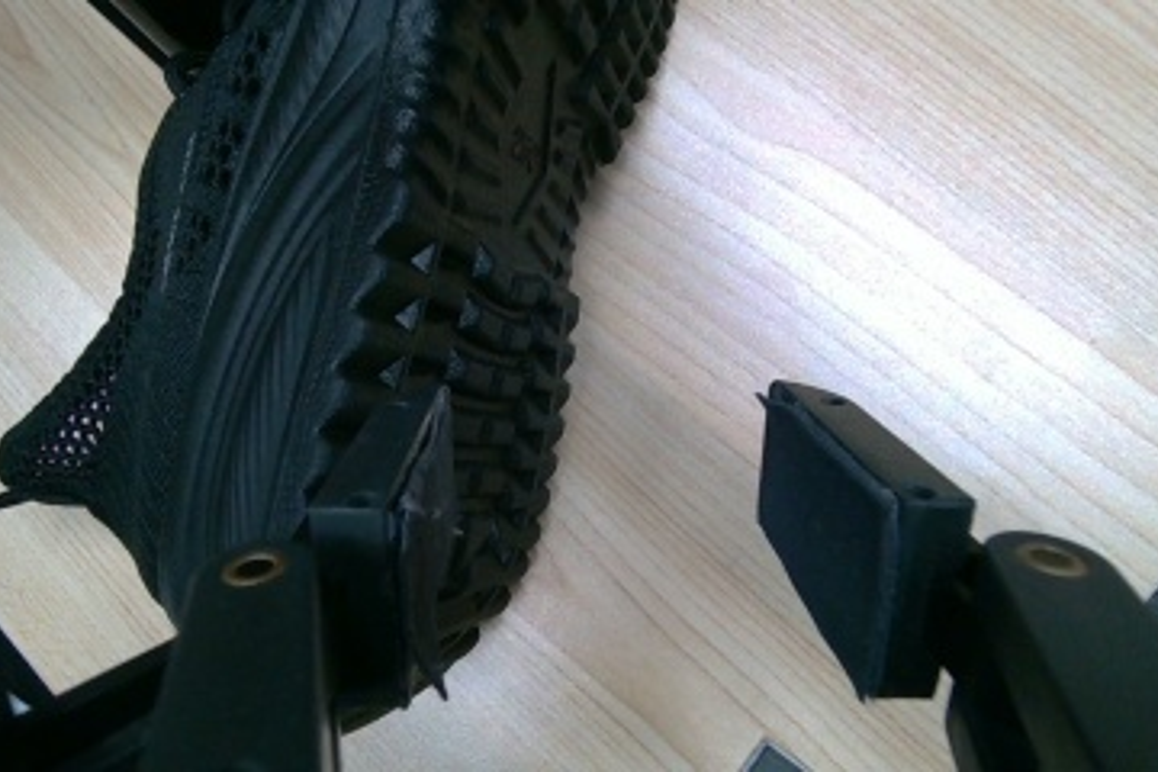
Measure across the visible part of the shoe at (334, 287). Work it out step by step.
True size ≈ 10.3 cm
Edge pixels: (135, 236), (572, 348)
Size in the image = √((572 - 135)² + (348 - 236)²) = 451 px
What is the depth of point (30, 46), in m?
0.22
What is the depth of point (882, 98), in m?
0.18
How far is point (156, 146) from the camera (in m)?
0.17
